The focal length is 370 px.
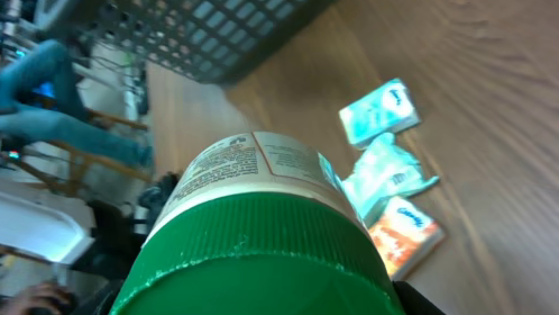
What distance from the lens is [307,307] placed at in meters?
0.068

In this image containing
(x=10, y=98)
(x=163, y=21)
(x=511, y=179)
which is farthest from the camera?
(x=10, y=98)

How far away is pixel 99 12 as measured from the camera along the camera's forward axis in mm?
423

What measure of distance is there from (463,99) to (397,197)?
12.5 cm

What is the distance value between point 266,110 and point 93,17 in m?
0.255

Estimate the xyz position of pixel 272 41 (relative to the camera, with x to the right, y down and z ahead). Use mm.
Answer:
(-12, -178, 562)

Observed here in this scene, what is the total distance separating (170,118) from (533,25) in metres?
0.584

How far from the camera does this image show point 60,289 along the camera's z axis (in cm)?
99.3

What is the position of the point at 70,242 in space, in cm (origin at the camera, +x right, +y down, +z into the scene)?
(-24.5, 9.9, 41.5)

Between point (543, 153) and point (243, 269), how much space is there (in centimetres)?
34.8

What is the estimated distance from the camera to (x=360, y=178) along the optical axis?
1.276 ft

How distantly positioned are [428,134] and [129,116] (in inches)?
86.51

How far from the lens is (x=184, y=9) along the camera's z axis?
0.461 meters

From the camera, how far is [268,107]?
0.551 meters

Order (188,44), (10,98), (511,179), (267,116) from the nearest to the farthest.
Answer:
(511,179)
(188,44)
(267,116)
(10,98)

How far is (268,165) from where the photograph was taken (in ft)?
0.329

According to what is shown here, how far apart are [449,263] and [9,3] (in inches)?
114.92

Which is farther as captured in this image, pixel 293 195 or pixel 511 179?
pixel 511 179

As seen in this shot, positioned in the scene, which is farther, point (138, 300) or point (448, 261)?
point (448, 261)

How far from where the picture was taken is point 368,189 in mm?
376

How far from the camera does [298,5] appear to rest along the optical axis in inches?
20.44

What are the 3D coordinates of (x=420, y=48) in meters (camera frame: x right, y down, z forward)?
(0.164, -0.126, 0.430)

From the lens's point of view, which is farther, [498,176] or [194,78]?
[194,78]
